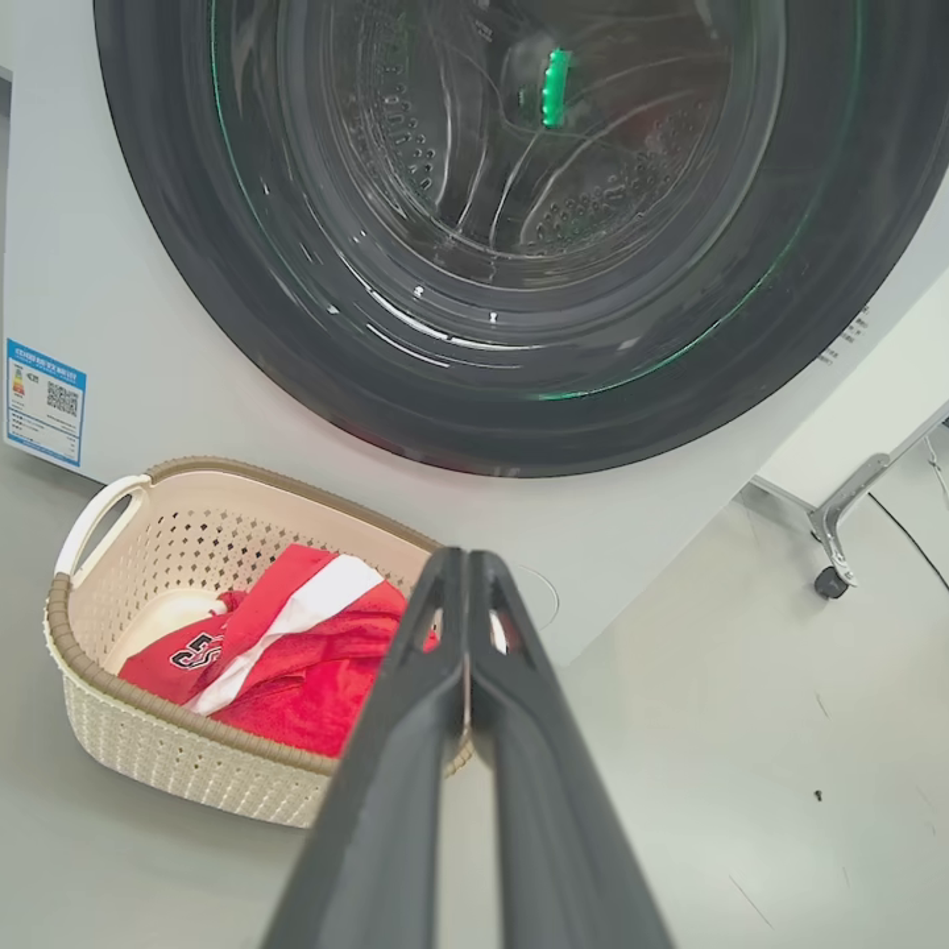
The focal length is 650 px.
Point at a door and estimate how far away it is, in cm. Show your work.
Pixel: (252, 303)
Endpoints: (158, 239), (912, 239)
Size in pixels = 912 - 158 = 754 px
Actual size ≈ 46.6 cm
Depth = focal length · actual size / size in pixels = 650 · 46.6 / 754 = 40.2 cm
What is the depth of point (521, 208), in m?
0.44
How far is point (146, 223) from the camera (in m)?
0.44
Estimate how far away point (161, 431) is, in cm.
53.5
